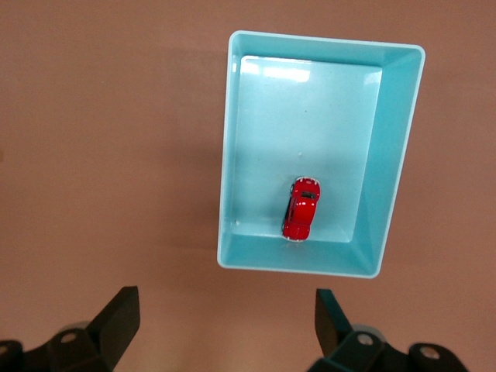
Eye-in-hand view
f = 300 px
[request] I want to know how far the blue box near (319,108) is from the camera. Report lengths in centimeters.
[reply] About 47.9 centimeters.
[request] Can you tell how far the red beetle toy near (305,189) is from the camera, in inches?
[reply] Somewhere near 18.9 inches.
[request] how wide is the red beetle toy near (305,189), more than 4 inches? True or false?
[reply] False
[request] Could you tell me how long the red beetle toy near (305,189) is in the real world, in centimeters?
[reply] It measures roughly 10.5 centimeters.
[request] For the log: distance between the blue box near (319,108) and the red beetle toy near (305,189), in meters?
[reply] The distance is about 0.131 meters.
